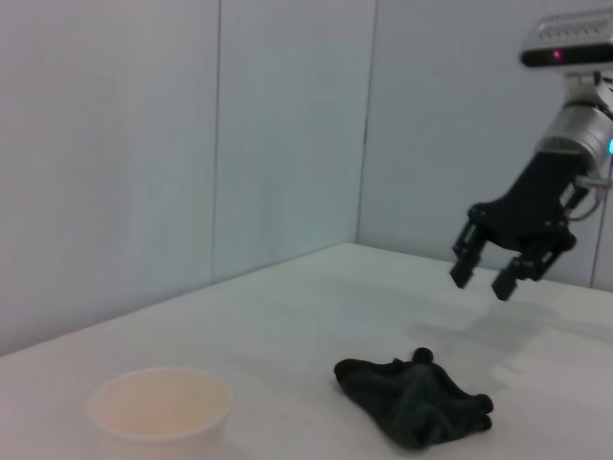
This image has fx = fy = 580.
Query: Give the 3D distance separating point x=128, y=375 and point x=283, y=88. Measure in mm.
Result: About 561 millimetres
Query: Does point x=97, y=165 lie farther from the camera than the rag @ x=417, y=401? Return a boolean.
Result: True
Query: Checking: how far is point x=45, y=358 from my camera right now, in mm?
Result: About 519 millimetres
